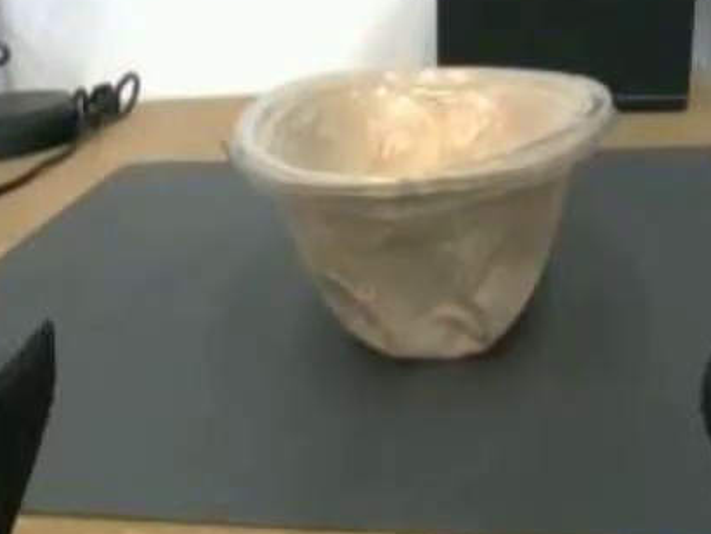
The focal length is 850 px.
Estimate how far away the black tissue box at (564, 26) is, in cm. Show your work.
Real size ≈ 19.4 cm
Edges: (437, 26), (692, 26)
Apparent size = 692 - 437 = 255 px
Depth = focal length · real size / apparent size = 850 · 19.4 / 255 = 64.7 cm
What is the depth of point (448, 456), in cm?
28.8
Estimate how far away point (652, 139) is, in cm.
59.3
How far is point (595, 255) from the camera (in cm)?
41.7
